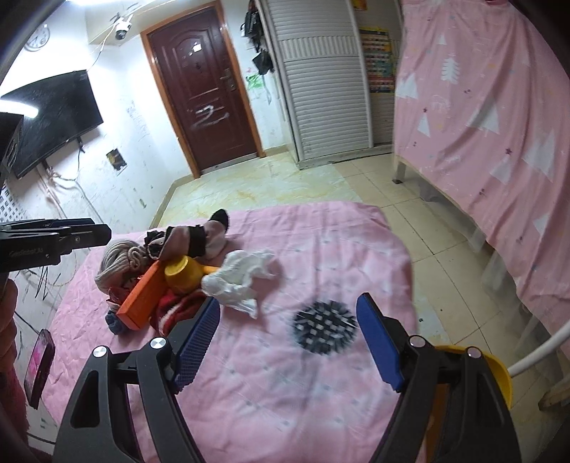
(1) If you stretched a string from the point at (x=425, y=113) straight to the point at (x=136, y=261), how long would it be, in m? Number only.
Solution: 1.473
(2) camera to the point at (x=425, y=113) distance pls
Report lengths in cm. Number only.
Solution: 93.4
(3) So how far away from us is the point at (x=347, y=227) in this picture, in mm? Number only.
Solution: 235
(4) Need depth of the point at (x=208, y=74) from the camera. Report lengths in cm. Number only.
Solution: 168.5
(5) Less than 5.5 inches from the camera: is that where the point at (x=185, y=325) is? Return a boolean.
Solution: true
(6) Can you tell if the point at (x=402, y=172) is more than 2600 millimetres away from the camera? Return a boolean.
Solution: false
